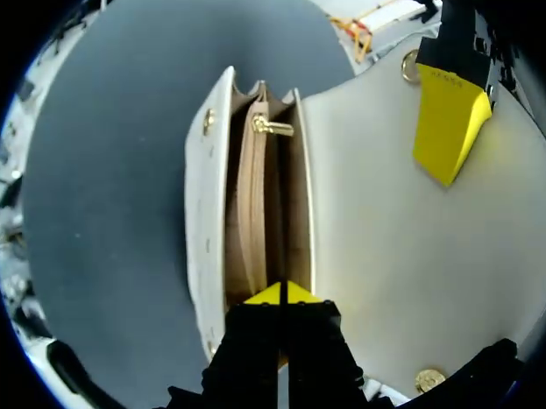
How far away from the viewer does the surface at (152, 178) sit in inches? Spell it out.
seven inches
How far away from the viewer does the surface at (138, 196) sit in inches? Spell it out.
six inches
How far away from the viewer does the surface at (173, 327) sit in inches? Spell it out.
six inches
How far away from the viewer does the surface at (140, 177) sit in inches? Spell it out.
six inches
How far away from the viewer does the surface at (197, 102) sit in inches? Spell it out.
eight inches
How far away from the viewer does the surface at (155, 284) sit in inches? Spell it out.
six inches
Please compute the straight-line distance between the surface at (166, 208) and the surface at (173, 327). [inches] Spell it out.
six inches
please estimate depth for the surface at (166, 208)
[inches] Spell it out.
seven inches
